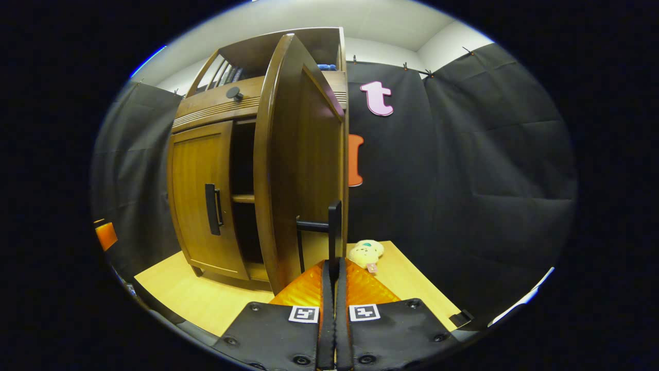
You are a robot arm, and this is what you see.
[request] closer one? pixel column 430, row 261 / pixel column 350, row 288
[reply] pixel column 350, row 288
[request] closer one? pixel column 422, row 280 / pixel column 446, row 103
[reply] pixel column 422, row 280
[request] closer one? pixel column 381, row 94 / pixel column 299, row 291
[reply] pixel column 299, row 291
[request] What's the distance from my viewpoint to pixel column 379, row 259?
[reply] approx. 757 mm
[request] what's the real distance pixel column 446, row 103 to pixel column 379, row 259
[reply] approx. 1199 mm
